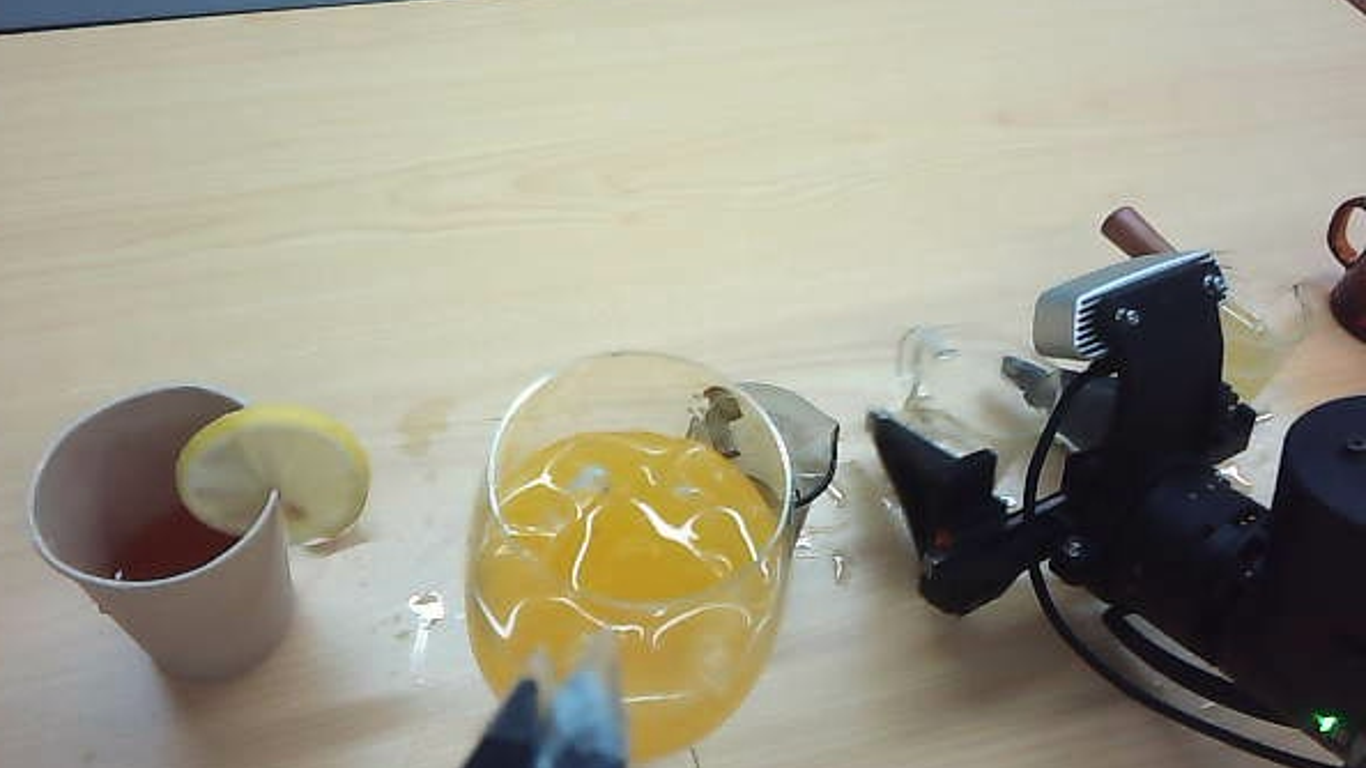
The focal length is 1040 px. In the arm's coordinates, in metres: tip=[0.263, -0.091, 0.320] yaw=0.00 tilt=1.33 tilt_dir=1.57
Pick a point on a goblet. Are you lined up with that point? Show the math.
Goblet: at (631, 546)
Spot straight below the gripper: below the image
Gap right in the image ≈ 0.008 m
Gap up in the image ≈ 0.096 m
Image right, in the arm's axes = (cos(yaw), sin(yaw)) = (cos(0.00), sin(0.00)) = (1.000, 0.000)
Image up, in the arm's axes = (-sin(yaw), cos(yaw)) = (0.000, 1.000)
Move = gap right × image right + gap up × image up = 0.008 × (1.000, 0.000) + 0.096 × (0.000, 1.000) = (0.008, 0.096) m
New position = tip + move = (0.263, -0.091) + (0.008, 0.096) = (0.271, 0.005) m
Distance to move = √(0.008² + 0.096²) = 0.096 m
Lined up (within 0.02 m)? 0.096 ≥ 0.02, so no
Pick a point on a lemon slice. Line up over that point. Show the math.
Lemon slice: at (274, 472)
Spot straight below the gripper: below the image
Gap right in the image ≈ -0.105 m
Gap up in the image ≈ 0.163 m
Image right, in the arm's axes = (cos(yaw), sin(yaw)) = (cos(0.00), sin(0.00)) = (1.000, 0.000)
Image up, in the arm's axes = (-sin(yaw), cos(yaw)) = (0.000, 1.000)
Move = gap right × image right + gap up × image up = -0.105 × (1.000, 0.000) + 0.163 × (0.000, 1.000) = (-0.105, 0.163) m
New position = tip + move = (0.263, -0.091) + (-0.105, 0.163) = (0.158, 0.072) m
Distance to move = √((-0.105)² + 0.163²) = 0.194 m
Lined up to begin with (within 0.02 m)? 0.194 ≥ 0.02, so no
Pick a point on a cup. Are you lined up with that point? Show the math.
Cup: at (957, 380)
Spot straight below the gripper: below the image
Gap right in the image ≈ 0.164 m
Gap up in the image ≈ 0.306 m
Image right, in the arm's axes = (cos(yaw), sin(yaw)) = (cos(0.00), sin(0.00)) = (1.000, 0.000)
Image up, in the arm's axes = (-sin(yaw), cos(yaw)) = (0.000, 1.000)
Move = gap right × image right + gap up × image up = 0.164 × (1.000, 0.000) + 0.306 × (0.000, 1.000) = (0.164, 0.306) m
New position = tip + move = (0.263, -0.091) + (0.164, 0.306) = (0.427, 0.215) m
Distance to move = √(0.164² + 0.306²) = 0.347 m
Lined up (within 0.02 m)? 0.347 ≥ 0.02, so no
